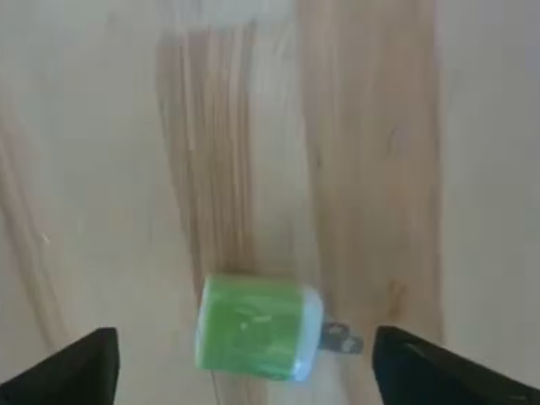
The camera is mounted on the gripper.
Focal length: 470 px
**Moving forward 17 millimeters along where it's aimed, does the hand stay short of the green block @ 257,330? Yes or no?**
Yes

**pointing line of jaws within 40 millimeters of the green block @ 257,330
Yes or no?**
Yes

